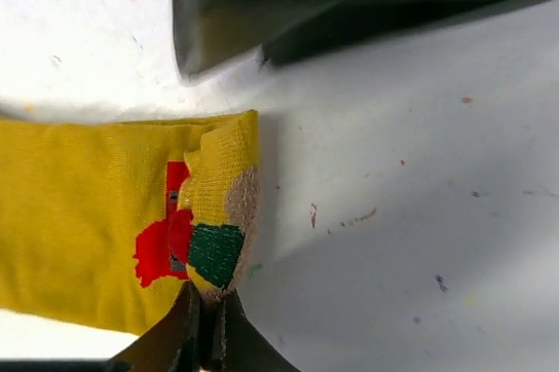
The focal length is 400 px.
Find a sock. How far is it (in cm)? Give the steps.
Position in the image: (82, 224)
Edge pixels: (70, 321), (81, 125)
Size in the image = sqrt((81 - 70)^2 + (321 - 125)^2) = 196 px
Physical size ≈ 8.0 cm
Distance from the camera = focal length * physical size / size in the image = 400 * 8.0 / 196 = 16.3 cm
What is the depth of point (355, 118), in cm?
14.0
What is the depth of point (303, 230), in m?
0.15
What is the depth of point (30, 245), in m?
0.17
